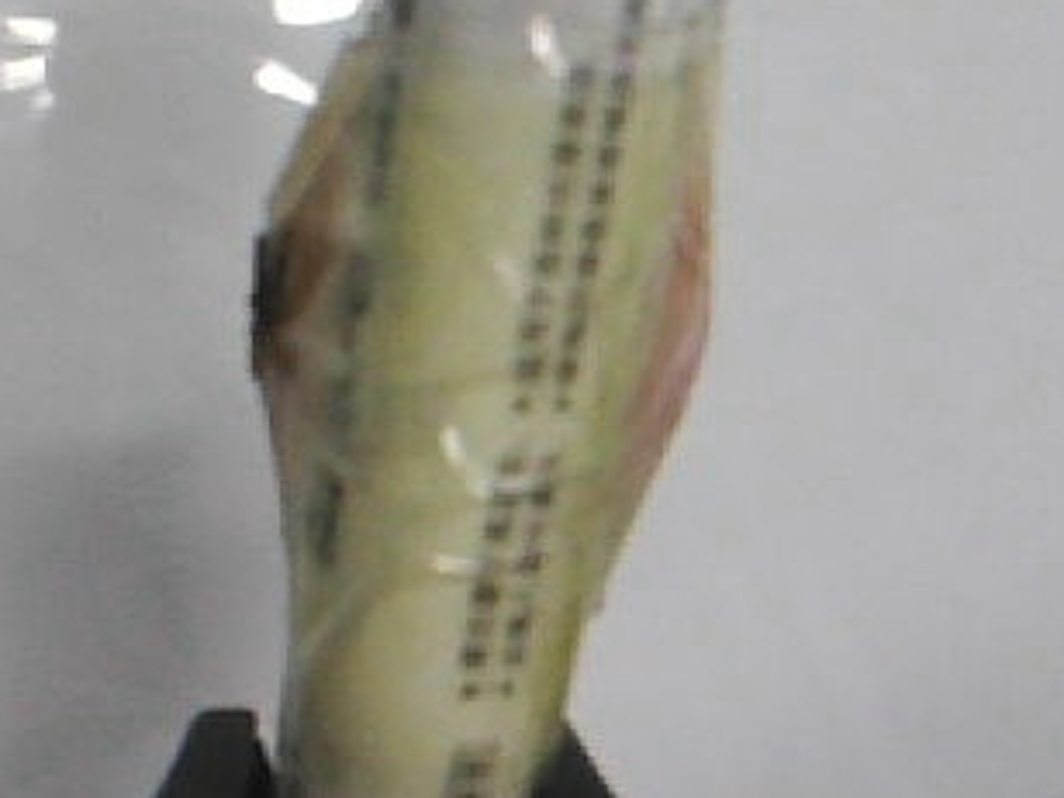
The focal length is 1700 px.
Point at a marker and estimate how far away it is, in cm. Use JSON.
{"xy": [478, 285], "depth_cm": 8.5}
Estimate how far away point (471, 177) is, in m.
0.084
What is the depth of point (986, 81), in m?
0.196
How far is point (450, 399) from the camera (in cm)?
8.7
